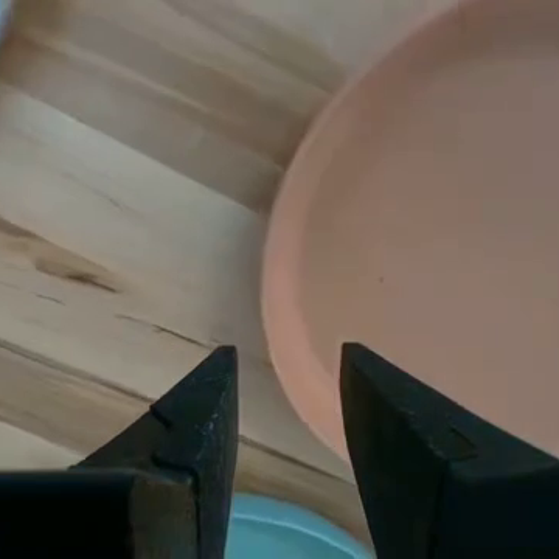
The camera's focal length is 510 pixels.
Straight-line distance, gripper fingertips to the beige plate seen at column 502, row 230?
Approx. 10.6 centimeters.
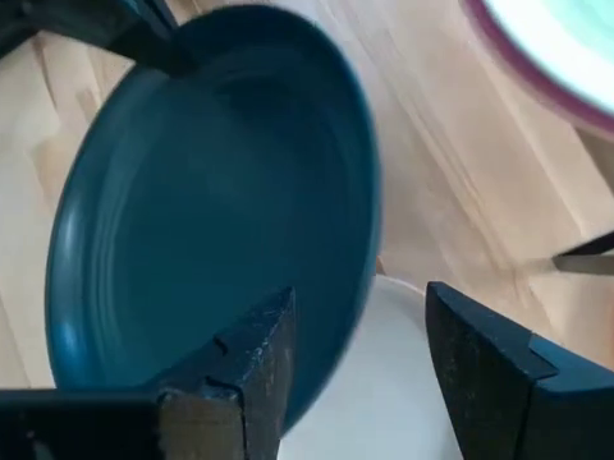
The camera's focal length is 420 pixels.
Straight-line distance, gripper fingertips to the dark green plate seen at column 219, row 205?
Approx. 11.1 centimeters.
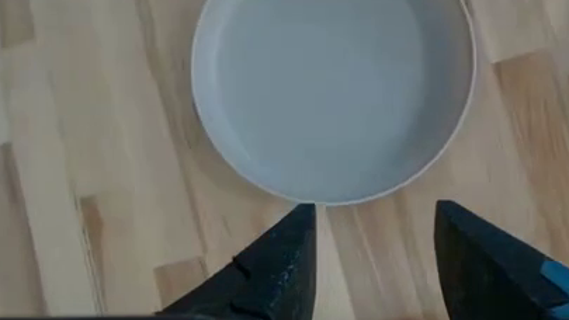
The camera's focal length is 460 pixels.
Straight-line distance, gripper fingertips to the plate seen at column 333, row 51?
Approx. 22.3 centimeters.
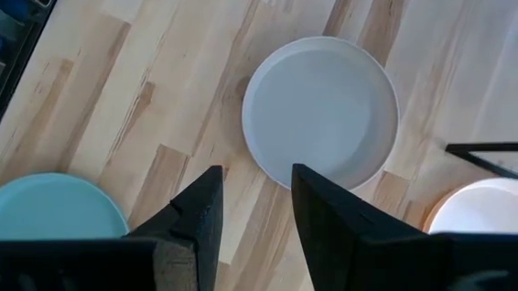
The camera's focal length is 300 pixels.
Straight-line distance, gripper fingertips to the off-white plate seen at column 319, row 113?
Approx. 27.7 centimeters.
